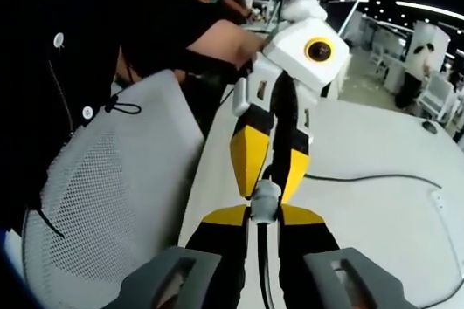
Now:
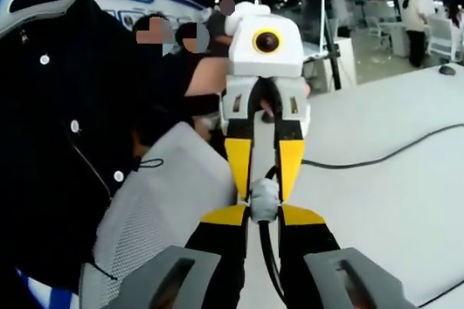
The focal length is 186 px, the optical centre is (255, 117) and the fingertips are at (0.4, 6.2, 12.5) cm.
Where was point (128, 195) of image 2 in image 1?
[91, 136]
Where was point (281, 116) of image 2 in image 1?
[296, 124]
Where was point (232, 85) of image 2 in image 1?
[259, 65]
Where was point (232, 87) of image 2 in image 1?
[258, 68]
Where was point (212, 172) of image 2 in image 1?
[183, 134]
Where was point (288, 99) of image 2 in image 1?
[303, 109]
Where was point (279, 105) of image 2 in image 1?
[295, 111]
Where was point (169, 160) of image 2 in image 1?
[145, 108]
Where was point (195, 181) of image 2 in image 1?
[164, 139]
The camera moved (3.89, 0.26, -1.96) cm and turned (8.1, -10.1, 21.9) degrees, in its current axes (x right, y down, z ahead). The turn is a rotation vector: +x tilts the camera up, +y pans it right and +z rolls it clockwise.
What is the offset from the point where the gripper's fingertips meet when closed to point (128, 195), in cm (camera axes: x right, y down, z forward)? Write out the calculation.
In image 1: (91, 136)
Lens distortion: too large to triangulate
Estimated depth ≈ 20.8 cm
Right of the camera ≈ -18.5 cm
Down from the camera ≈ 11.5 cm
Offset = (right, down, depth) − fingertips = (-18.5, 11.5, 20.8) − (0.4, 6.2, 12.5) = (-18.9, 5.3, 8.3) cm
Is that point where the fingertips would close? no
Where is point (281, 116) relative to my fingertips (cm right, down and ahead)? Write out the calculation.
In image 1: (296, 124)
Lens distortion: small
Without the rotation = (296, 124) rotated by (-8.1, 10.1, -21.9) degrees = (337, 128)
Parallax in x = 337 − 281 = 56 px
Pixels from centre = 337 − 255 = 82 px
Depth = (focal length × move right − pixels from centre × move ahead) ÷ parallax = (186 × 3.89 − 82 × (-1.96)) ÷ 56 = (723.54 − (-160.72)) ÷ 56 = 884.26 ÷ 56 = 15.8 cm
Right of the camera = (x − centre x) × depth ÷ focal length = (281 − 255) × 15.8 ÷ 186 = 2.2 cm
Down from the camera = (y − centre y) × depth ÷ focal length = (116 − 117) × 15.8 ÷ 186 = -0.1 cm
Offset = (right, down, depth) − fingertips = (2.2, -0.1, 15.8) − (0.4, 6.2, 12.5) = (1.8, -6.3, 3.3) cm
Is that point where the fingertips would close? no
